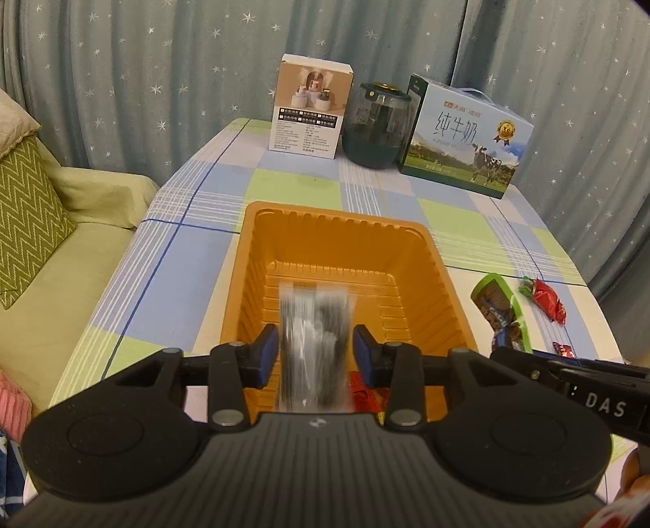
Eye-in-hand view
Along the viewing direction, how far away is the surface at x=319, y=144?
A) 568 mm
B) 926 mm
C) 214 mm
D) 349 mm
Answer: A)
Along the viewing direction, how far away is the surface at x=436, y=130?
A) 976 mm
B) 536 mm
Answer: B)
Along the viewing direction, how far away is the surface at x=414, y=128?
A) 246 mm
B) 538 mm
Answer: B)
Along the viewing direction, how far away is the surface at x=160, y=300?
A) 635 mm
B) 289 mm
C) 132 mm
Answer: B)
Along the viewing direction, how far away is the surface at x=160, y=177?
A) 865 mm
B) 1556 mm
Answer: A)
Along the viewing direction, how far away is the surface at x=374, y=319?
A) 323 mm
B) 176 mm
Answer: A)
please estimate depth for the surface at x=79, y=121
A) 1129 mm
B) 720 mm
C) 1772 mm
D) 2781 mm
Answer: B)
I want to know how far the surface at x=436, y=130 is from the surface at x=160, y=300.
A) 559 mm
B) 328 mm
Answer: A)
